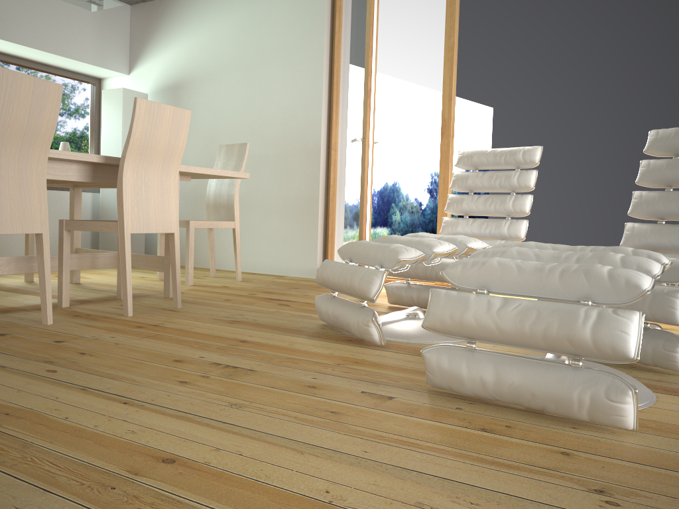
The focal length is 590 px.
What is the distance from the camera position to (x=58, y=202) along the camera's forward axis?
199 inches

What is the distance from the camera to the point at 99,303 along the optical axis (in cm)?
308

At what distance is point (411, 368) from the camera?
1.97 m

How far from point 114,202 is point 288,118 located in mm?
1740

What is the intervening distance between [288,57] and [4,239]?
8.82ft

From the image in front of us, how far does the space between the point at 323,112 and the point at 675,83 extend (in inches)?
94.6

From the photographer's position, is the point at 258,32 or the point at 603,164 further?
the point at 258,32

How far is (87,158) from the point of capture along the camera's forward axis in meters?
2.76

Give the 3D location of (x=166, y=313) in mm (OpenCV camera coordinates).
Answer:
(-839, 374, 2854)

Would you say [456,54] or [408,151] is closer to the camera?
[456,54]

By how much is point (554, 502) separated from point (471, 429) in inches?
14.1

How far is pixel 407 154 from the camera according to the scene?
25.7m

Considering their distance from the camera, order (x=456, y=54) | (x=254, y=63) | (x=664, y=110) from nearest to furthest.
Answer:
(x=664, y=110) → (x=456, y=54) → (x=254, y=63)

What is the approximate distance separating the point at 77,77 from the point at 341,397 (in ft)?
16.8

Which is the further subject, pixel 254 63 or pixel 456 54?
pixel 254 63

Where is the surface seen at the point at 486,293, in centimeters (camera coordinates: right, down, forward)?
(42, 16, 167)

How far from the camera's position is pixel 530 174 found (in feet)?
11.5

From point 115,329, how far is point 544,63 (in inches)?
123

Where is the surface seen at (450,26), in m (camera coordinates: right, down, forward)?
(0.80, -1.51, 4.21)

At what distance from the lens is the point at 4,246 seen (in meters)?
4.67

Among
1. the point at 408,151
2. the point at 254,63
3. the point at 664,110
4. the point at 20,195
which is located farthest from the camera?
the point at 408,151

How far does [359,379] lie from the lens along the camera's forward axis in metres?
1.82

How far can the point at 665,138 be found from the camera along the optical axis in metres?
2.72
